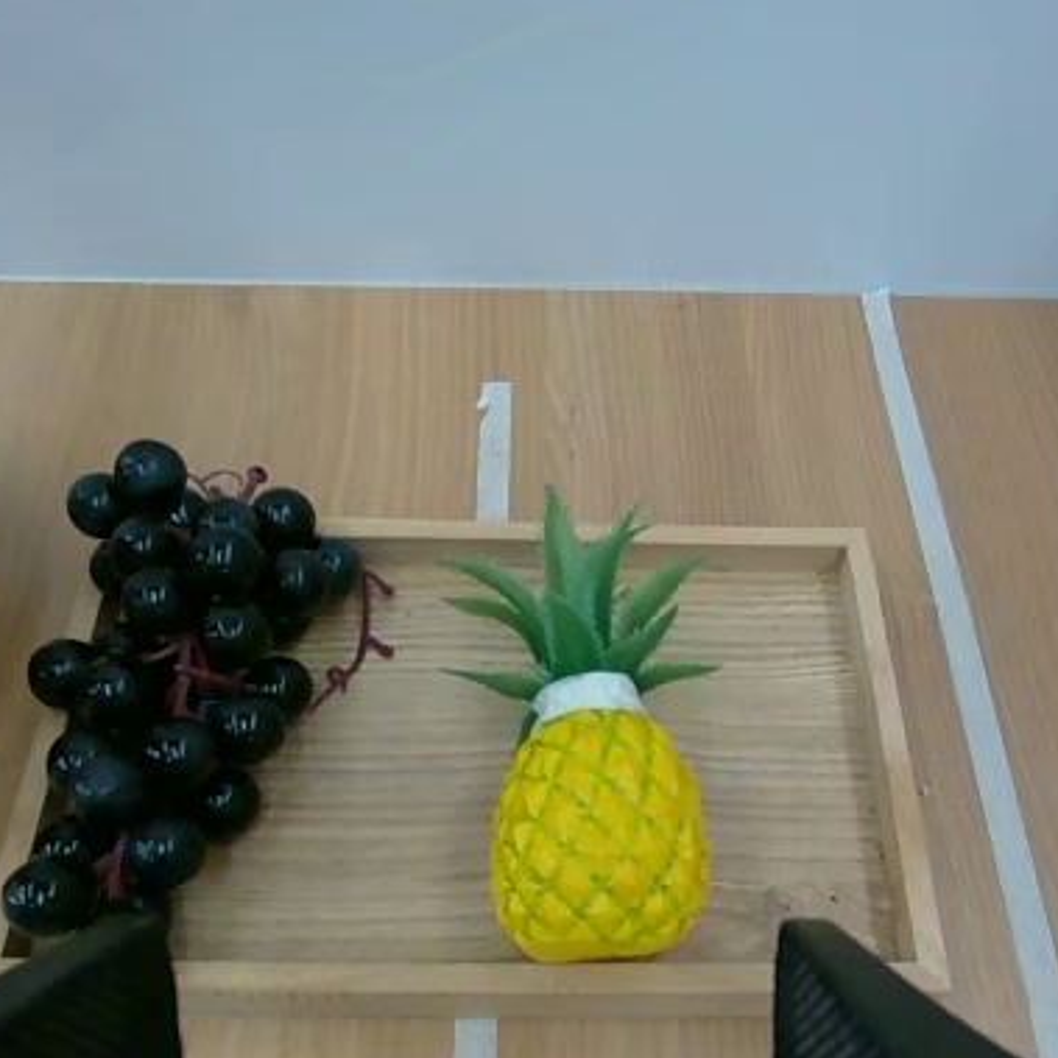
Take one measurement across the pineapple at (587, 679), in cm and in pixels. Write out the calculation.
Actual size ≈ 13.2 cm
Opposite edges: (557, 494), (633, 956)
Size in pixels = √((633 - 557)² + (956 - 494)²) = 468 px
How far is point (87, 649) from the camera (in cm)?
31.8
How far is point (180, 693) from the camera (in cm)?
31.8
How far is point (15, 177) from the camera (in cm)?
42.1
